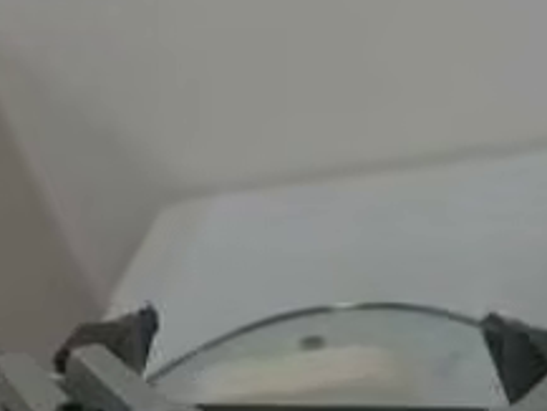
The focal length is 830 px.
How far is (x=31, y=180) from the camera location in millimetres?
814

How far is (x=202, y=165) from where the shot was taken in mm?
767

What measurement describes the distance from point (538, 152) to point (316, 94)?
0.192m

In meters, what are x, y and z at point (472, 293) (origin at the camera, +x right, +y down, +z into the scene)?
(0.128, 0.055, 0.536)

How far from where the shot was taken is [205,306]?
60.1 cm

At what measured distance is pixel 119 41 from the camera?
729mm

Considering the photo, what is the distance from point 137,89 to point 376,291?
1.018ft

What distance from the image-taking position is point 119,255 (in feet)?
2.726

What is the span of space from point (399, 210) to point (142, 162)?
259mm

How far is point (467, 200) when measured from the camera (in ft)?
2.102

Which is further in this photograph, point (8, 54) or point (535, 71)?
point (8, 54)

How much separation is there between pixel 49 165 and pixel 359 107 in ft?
1.004

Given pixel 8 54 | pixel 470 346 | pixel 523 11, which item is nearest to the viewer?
pixel 470 346

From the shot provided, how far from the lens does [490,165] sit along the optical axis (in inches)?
26.76

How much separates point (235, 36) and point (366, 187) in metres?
0.171

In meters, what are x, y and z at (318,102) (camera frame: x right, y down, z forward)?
(0.040, -0.091, 0.717)

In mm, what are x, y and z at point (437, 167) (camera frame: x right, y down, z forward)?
(139, -33, 699)

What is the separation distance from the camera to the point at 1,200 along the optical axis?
83.0cm

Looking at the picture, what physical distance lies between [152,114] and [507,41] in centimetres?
31.9

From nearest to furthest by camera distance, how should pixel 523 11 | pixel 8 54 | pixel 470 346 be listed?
pixel 470 346, pixel 523 11, pixel 8 54

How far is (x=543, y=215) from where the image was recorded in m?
0.593

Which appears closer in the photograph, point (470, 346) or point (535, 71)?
point (470, 346)
